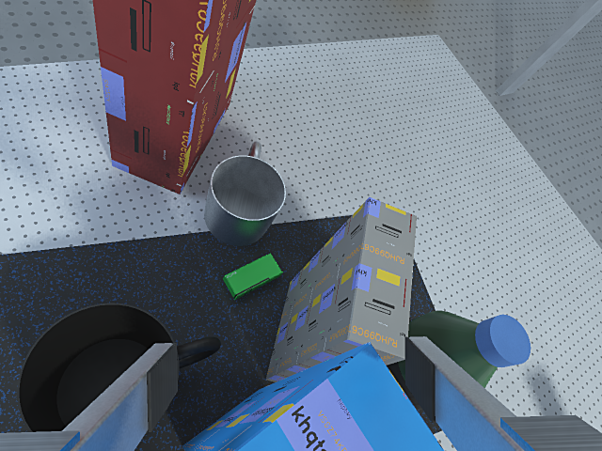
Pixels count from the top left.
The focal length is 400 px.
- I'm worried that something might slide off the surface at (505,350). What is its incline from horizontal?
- approximately 1°
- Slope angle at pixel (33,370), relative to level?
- approximately 87°
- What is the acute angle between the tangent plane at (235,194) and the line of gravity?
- approximately 90°
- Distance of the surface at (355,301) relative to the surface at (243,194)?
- approximately 24.9 centimetres
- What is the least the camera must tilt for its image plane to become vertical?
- approximately 56°
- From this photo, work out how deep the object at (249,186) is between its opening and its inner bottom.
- approximately 5.8 centimetres
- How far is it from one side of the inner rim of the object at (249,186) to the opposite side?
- approximately 7.1 centimetres
